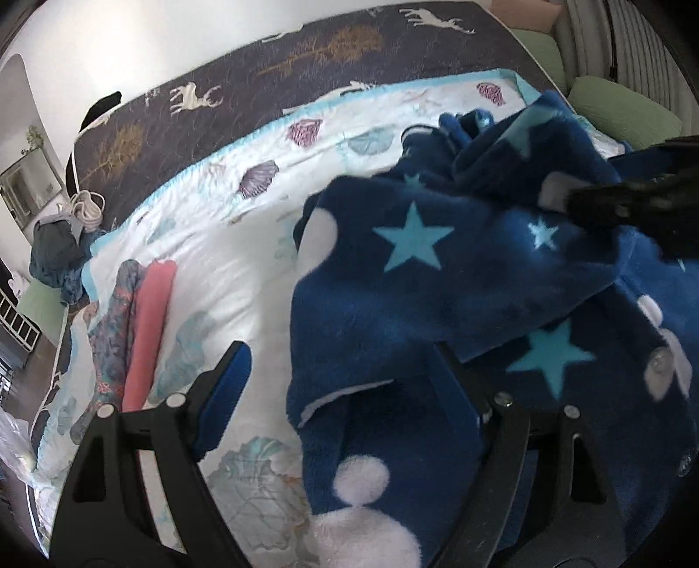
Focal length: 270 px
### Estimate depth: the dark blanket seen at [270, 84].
I'd estimate 65.2 centimeters.

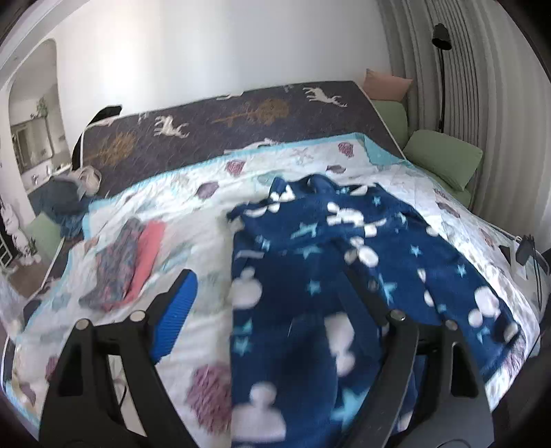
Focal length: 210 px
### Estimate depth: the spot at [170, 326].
I'd estimate 7.4 centimeters.

